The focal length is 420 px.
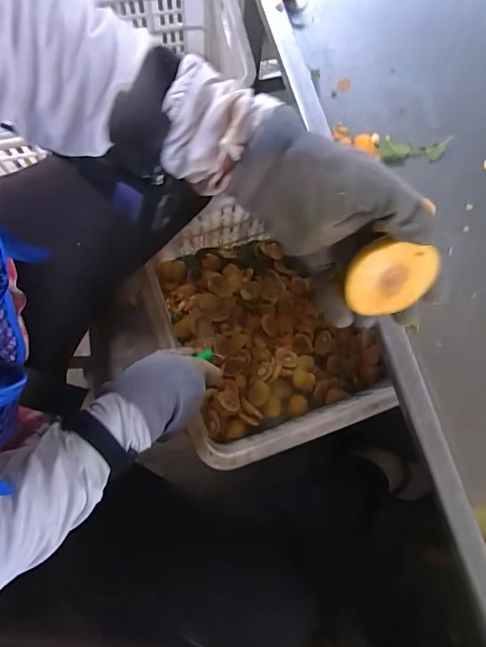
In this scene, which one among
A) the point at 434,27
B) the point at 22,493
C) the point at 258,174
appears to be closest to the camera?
the point at 258,174

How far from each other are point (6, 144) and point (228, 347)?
1.399 feet

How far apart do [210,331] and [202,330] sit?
0.01 m

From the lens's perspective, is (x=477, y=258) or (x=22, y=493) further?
(x=477, y=258)

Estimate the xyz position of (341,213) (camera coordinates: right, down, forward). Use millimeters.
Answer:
(60, -67, 257)

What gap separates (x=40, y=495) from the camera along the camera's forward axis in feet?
1.01

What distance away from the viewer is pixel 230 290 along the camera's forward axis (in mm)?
671

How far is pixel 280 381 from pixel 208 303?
0.17 metres

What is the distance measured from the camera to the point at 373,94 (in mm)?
458

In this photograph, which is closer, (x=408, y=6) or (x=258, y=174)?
(x=258, y=174)

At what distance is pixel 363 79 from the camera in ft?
1.52

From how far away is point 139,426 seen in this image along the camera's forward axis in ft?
1.21

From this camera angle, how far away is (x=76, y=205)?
1.553ft

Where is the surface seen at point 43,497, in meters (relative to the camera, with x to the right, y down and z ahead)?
(-0.146, 0.128, 0.308)

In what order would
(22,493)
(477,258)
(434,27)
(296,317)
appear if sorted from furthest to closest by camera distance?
(296,317) → (434,27) → (477,258) → (22,493)

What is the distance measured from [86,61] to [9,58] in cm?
4.4

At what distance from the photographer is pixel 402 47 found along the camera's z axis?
0.48 metres

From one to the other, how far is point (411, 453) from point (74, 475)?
569 millimetres

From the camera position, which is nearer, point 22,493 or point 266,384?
point 22,493

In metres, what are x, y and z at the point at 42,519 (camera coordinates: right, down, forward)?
(-0.147, 0.144, 0.309)

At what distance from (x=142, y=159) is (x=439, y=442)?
315 millimetres

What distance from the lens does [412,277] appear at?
28.6cm

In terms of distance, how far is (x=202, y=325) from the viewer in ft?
2.08
